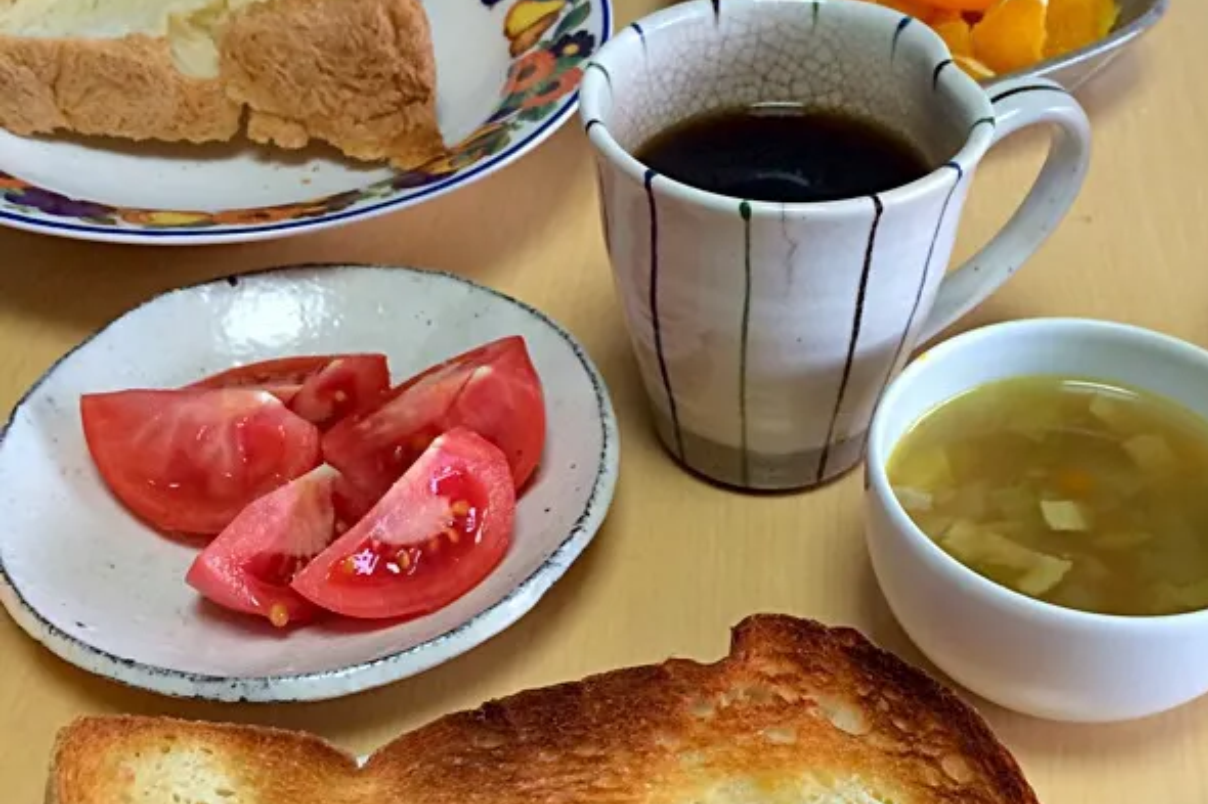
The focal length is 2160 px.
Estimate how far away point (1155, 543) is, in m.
0.428
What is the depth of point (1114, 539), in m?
0.430
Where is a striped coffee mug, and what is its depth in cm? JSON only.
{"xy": [801, 273], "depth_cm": 42.2}
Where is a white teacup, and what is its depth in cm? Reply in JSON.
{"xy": [1096, 641], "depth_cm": 39.1}
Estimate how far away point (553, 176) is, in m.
0.556
